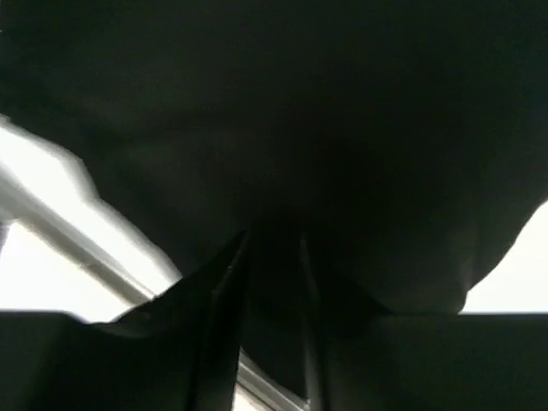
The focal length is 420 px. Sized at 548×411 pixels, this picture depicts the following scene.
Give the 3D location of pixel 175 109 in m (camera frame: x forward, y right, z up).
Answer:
(0.196, -0.046, 0.045)

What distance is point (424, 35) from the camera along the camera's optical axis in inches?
5.85

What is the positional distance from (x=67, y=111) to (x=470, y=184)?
7.81 inches

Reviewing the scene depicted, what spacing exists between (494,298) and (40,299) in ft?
1.092

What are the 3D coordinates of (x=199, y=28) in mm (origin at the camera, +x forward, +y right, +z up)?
(176, -32, 76)

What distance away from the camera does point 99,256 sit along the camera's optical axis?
0.304m

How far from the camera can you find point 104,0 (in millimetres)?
189

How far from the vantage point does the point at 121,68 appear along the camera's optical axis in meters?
0.197

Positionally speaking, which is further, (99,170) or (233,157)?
(99,170)

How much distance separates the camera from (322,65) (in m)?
0.165

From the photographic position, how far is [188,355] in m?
0.070

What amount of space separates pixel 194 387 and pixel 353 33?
0.135 meters

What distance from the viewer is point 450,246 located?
0.180 m

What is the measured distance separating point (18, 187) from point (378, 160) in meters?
0.259

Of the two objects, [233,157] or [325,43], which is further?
[233,157]

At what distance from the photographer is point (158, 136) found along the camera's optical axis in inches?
8.09

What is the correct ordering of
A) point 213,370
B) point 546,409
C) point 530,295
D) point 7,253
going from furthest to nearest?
point 7,253 → point 530,295 → point 213,370 → point 546,409

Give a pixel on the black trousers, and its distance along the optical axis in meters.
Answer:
(324, 92), 0.170 meters
